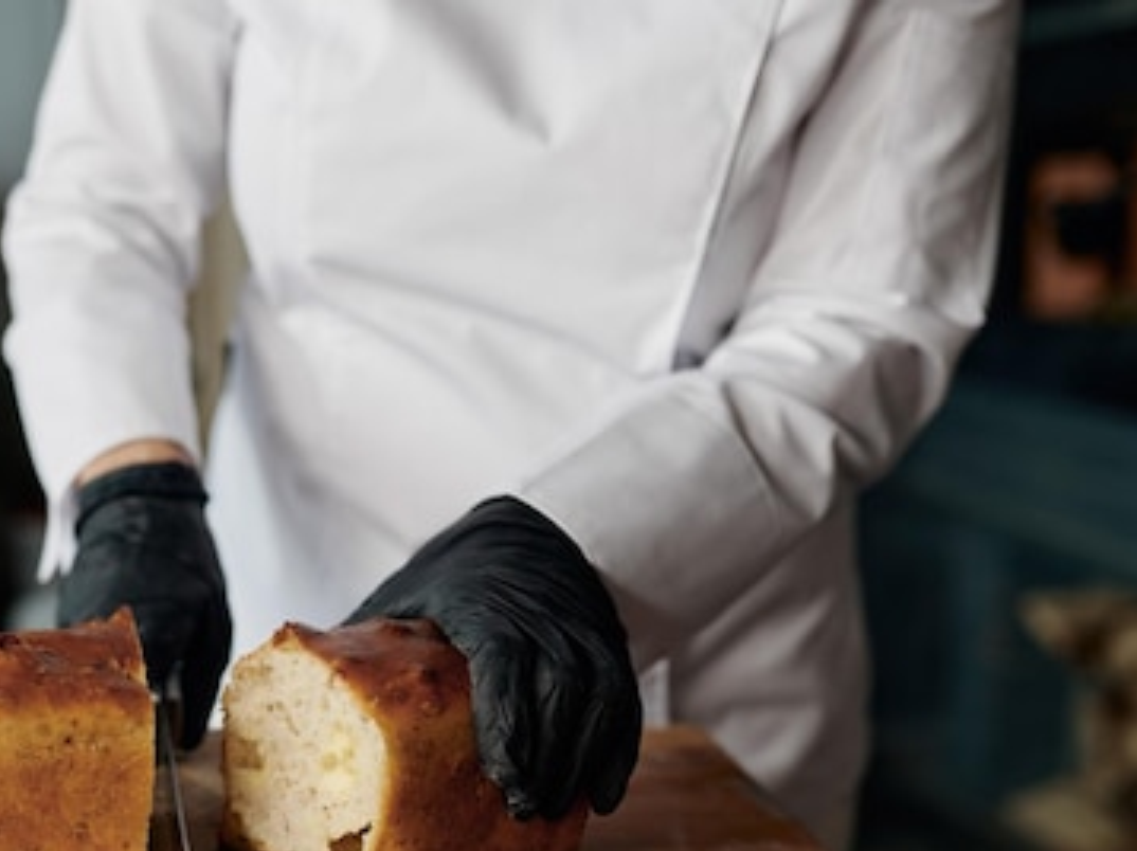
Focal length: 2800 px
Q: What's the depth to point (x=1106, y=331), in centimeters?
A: 253.4
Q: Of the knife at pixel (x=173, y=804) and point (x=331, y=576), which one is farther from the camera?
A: point (x=331, y=576)
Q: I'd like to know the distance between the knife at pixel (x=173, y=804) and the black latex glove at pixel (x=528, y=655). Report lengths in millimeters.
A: 219
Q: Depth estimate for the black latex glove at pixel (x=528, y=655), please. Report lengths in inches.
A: 47.2
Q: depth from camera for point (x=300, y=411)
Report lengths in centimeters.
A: 158.2
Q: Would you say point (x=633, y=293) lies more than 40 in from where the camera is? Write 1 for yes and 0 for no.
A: 1
